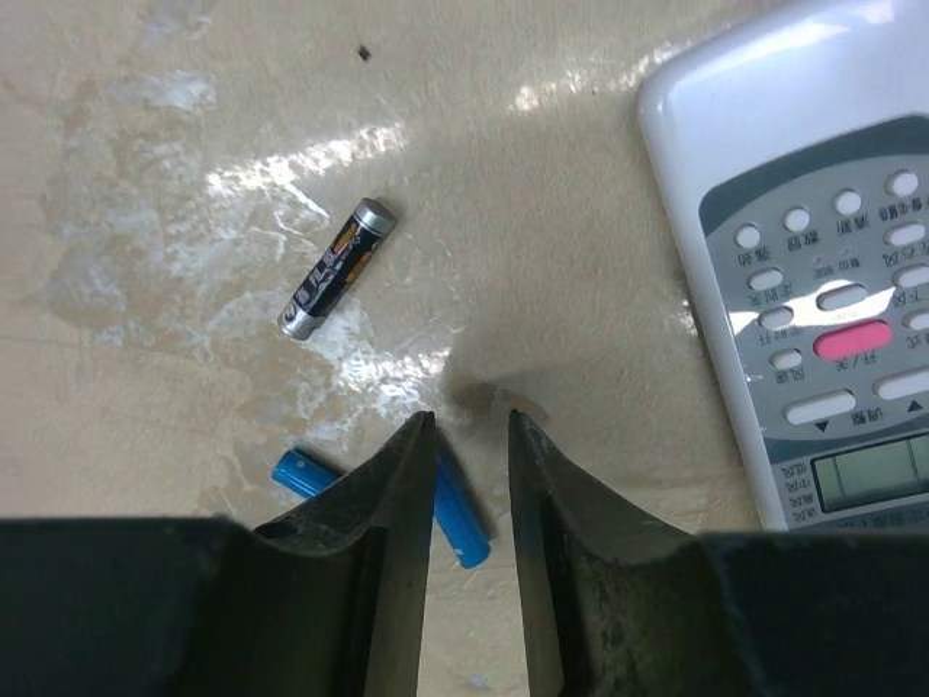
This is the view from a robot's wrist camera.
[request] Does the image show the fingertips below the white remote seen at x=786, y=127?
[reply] Yes.
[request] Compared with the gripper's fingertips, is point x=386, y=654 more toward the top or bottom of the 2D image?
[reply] Point x=386, y=654 is nearer the bottom of the 2D image than the gripper's fingertips.
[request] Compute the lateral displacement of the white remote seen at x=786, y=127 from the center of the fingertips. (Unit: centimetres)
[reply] I'd say 6.2 cm right.
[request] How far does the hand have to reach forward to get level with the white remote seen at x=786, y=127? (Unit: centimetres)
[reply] Approximately 2.3 cm.
